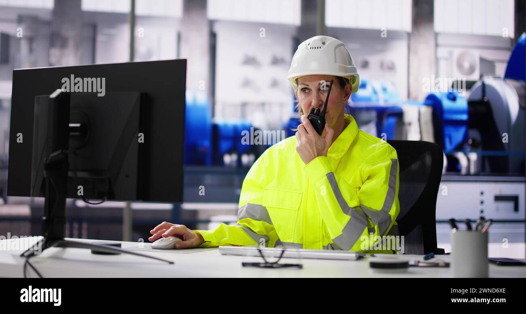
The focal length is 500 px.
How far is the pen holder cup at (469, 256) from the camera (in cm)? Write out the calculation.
Opposite edges: (469, 230), (469, 277)
Real size ≈ 11.1 cm
Size in pixels = 277 − 230 = 47 px
Distance = focal length × real size ÷ size in pixels = 500 × 11.1 ÷ 47 = 118.1 cm
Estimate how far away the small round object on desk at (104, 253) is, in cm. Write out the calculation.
Opposite edges: (91, 252), (120, 253)
Real size ≈ 9.9 cm
Size in pixels = √((120 − 91)² + (253 − 252)²) = 29 px
Distance = focal length × real size ÷ size in pixels = 500 × 9.9 ÷ 29 = 170.7 cm
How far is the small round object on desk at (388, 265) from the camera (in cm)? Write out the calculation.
Opposite edges: (368, 264), (409, 265)
Real size ≈ 10.3 cm
Size in pixels = √((409 − 368)² + (265 − 264)²) = 41 px
Distance = focal length × real size ÷ size in pixels = 500 × 10.3 ÷ 41 = 125.6 cm
